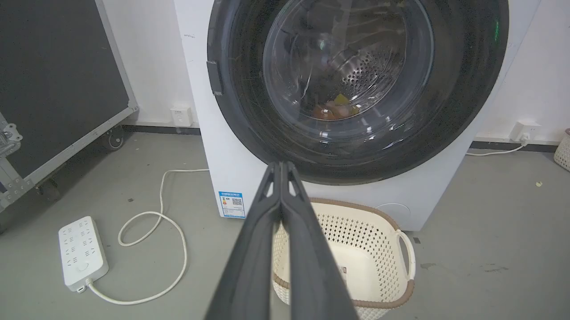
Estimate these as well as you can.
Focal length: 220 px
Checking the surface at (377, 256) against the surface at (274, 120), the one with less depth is the surface at (274, 120).
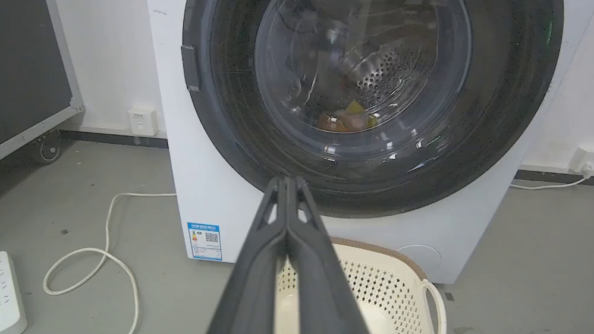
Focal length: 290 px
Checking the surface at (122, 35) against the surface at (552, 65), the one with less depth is the surface at (552, 65).
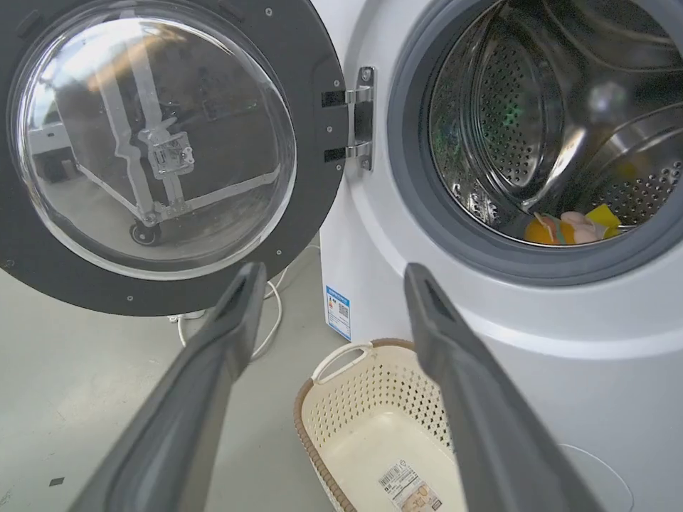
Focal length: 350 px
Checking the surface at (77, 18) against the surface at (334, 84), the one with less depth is the surface at (77, 18).
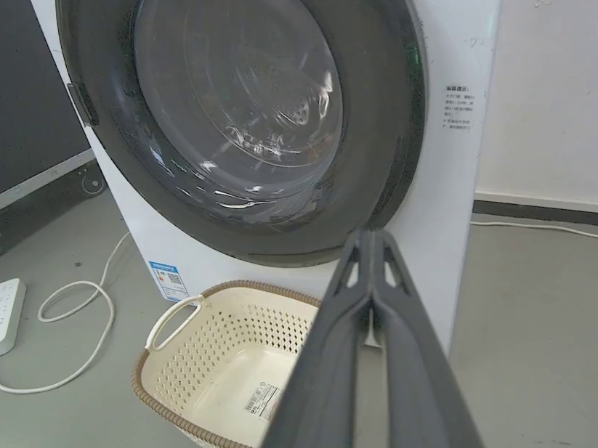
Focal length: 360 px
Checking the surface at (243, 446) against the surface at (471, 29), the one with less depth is the surface at (471, 29).
